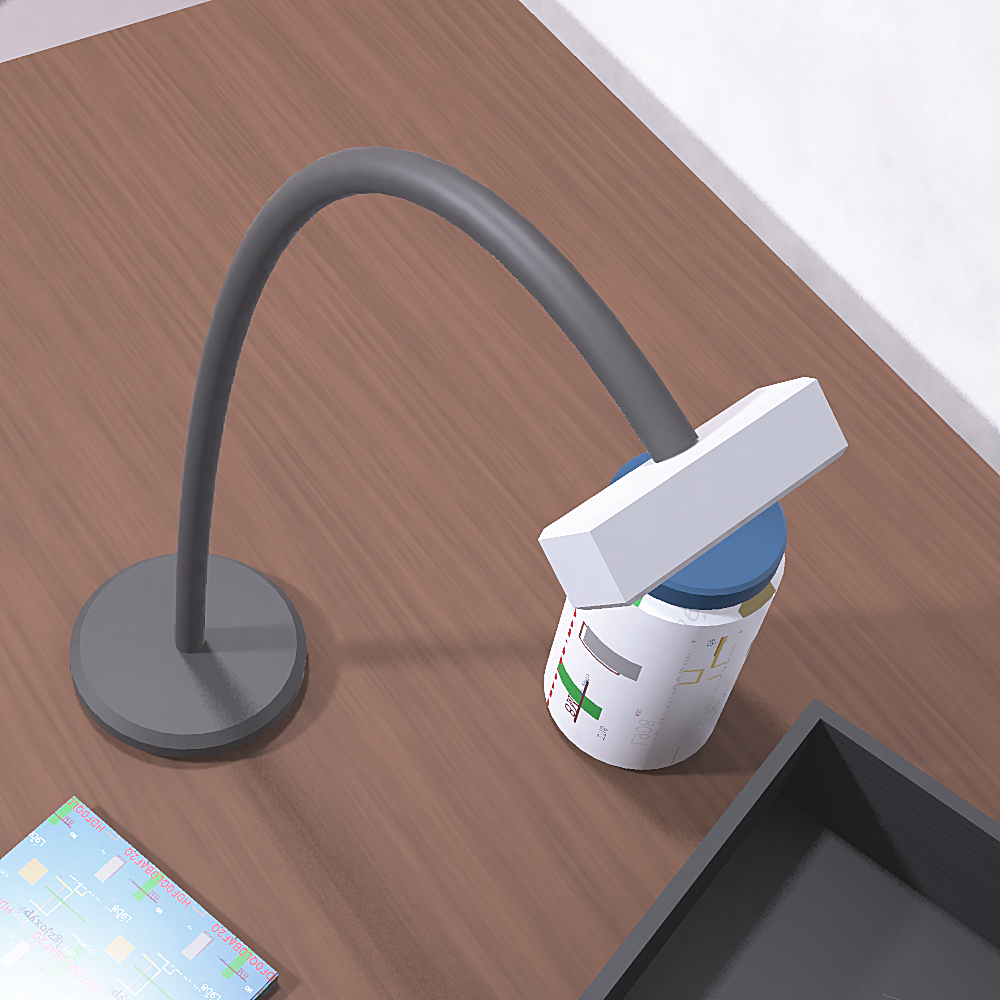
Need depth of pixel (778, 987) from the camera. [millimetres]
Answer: 809
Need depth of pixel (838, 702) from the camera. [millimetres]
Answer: 913
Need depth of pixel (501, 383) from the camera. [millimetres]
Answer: 1015
